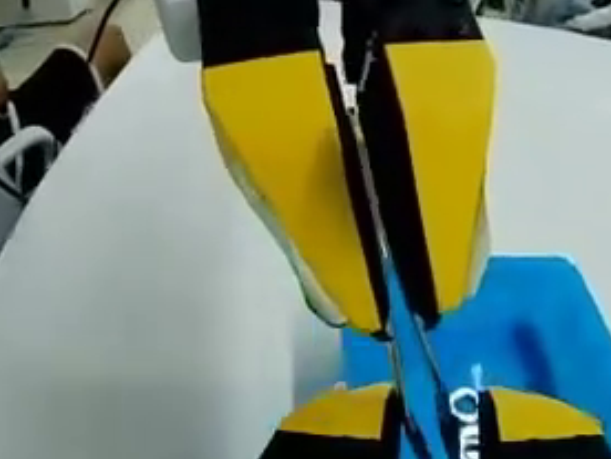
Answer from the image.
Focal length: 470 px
The image puts point 127,131 at a depth of 0.397 metres.
The straight-line distance between point 240,123 and point 118,171 is 0.312 metres.
The actual distance between point 505,85 and point 200,236 is close to 0.406 metres.
In this photo, of point 603,143 and point 505,85, the more distant one is point 505,85.
From the camera's viewpoint, the farther of point 322,437 and point 200,236 is point 200,236.
Between point 118,171 and point 240,123, the object deeper in the scene is point 118,171.
